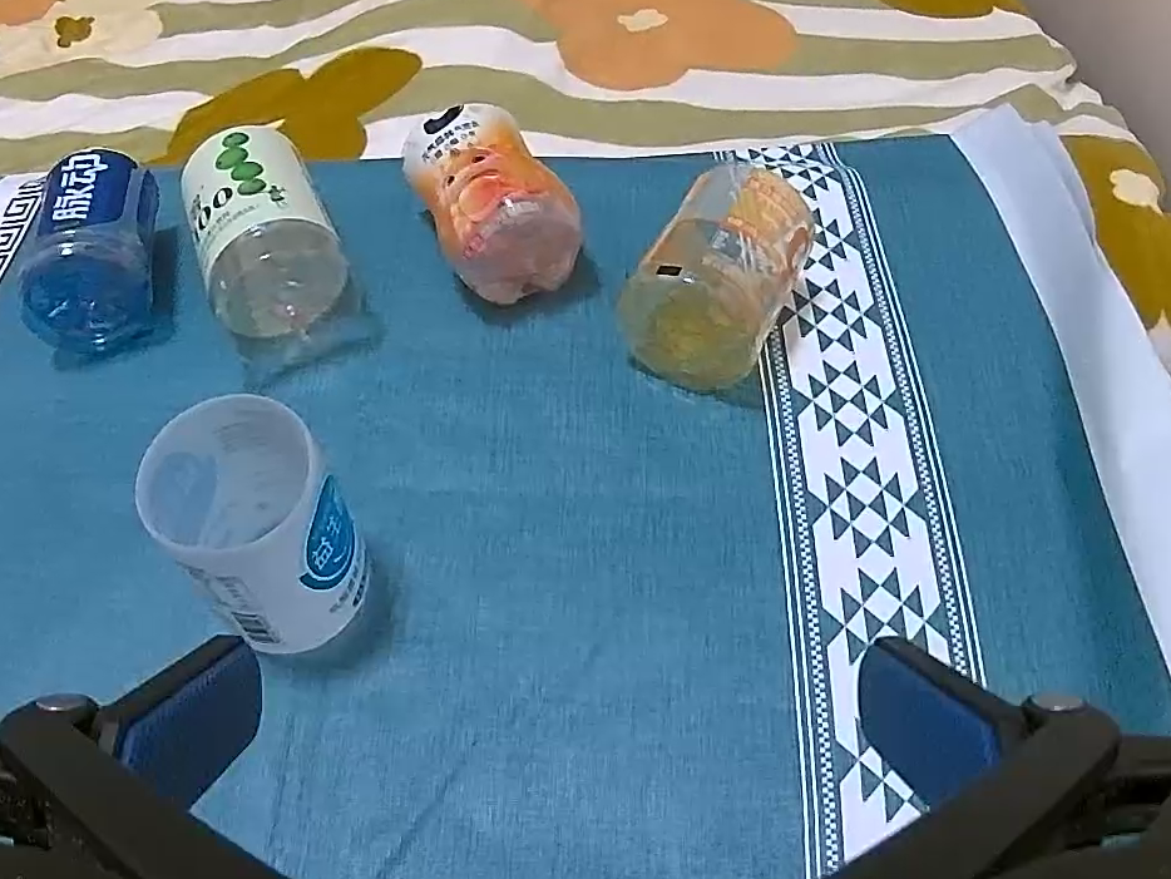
Where would you grab the cup, its left or right side, to pull it in toward the middle of the image? -> right
In a selfie-style mirrored version of this photo, is the cup on the left side? -> no
Would cropping away the left half of the photo leave the blue bottle seen at 88,284 in it? -> no
